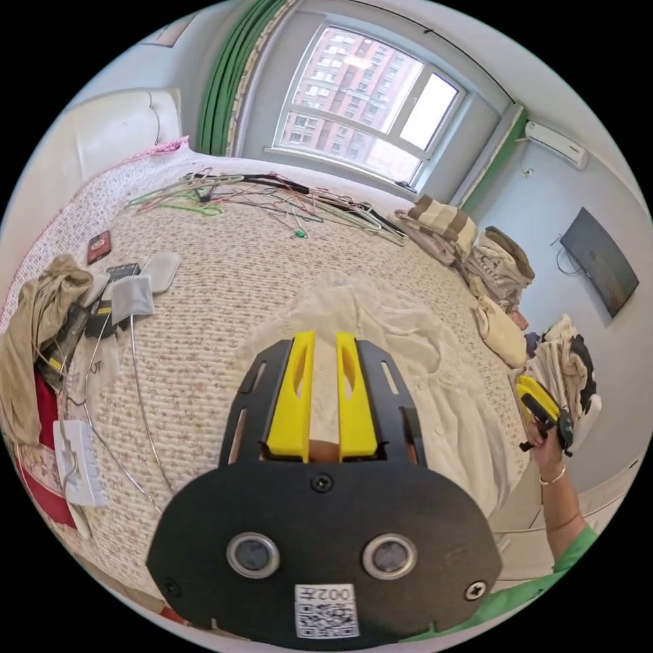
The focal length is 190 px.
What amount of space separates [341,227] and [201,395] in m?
0.676

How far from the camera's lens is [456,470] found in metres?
0.266

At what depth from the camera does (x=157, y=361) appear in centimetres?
22.4

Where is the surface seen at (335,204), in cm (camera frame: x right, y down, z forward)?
(2.6, -55.7, 73.6)

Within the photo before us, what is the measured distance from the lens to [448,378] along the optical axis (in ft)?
1.311

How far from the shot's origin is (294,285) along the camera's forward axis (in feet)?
1.353

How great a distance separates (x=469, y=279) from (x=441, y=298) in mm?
359

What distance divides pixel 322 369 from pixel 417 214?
83.8 centimetres

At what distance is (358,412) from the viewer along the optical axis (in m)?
0.073

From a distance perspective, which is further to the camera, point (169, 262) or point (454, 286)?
point (454, 286)

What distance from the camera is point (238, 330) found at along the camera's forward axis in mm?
306

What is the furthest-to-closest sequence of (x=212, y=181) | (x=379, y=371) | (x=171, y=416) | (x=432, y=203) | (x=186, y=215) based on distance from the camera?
(x=432, y=203)
(x=212, y=181)
(x=186, y=215)
(x=171, y=416)
(x=379, y=371)

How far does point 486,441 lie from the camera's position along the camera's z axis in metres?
0.329

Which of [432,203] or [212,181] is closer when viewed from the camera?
[212,181]

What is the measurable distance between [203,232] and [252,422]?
559 millimetres

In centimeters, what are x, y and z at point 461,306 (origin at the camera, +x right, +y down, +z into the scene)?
(49.7, -9.6, 62.3)

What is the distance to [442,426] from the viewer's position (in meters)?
0.325

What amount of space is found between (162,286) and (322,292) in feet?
1.099

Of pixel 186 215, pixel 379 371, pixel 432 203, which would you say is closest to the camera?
pixel 379 371

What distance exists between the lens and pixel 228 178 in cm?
56.7

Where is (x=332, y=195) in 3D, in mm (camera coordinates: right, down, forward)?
(16, -643, 777)

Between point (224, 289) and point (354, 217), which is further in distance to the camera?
point (354, 217)

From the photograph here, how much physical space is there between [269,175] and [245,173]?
0.127 meters
